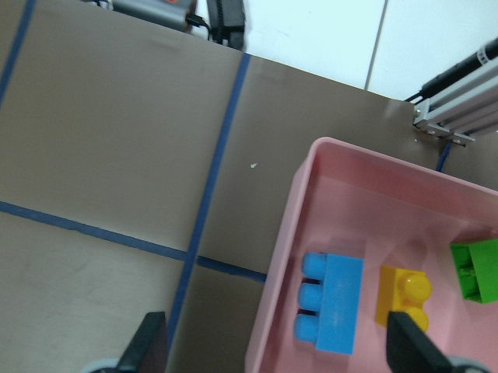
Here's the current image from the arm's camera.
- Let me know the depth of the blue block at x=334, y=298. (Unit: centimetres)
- Around 36.0 cm.
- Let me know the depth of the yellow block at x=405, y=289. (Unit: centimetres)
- Around 34.8 cm.
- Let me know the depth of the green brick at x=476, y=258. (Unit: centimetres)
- Around 37.7 cm.
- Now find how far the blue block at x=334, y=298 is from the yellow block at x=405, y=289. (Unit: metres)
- 0.068 m or so.
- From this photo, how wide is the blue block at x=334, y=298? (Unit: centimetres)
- roughly 5.9 cm
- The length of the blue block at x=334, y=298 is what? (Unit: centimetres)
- My estimate is 9.4 cm.
